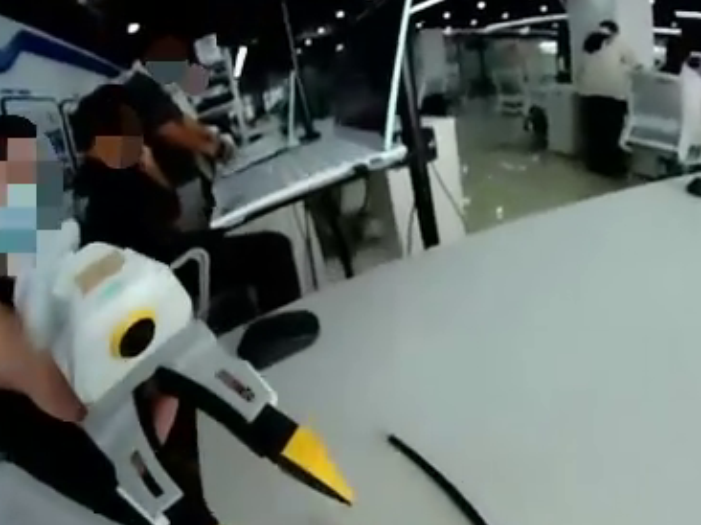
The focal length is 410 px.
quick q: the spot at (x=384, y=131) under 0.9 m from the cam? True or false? true
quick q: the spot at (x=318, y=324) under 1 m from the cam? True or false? true
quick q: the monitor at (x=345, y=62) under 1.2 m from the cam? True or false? true
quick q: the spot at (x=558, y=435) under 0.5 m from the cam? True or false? true
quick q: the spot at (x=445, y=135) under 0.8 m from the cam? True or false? false
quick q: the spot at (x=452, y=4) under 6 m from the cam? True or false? true
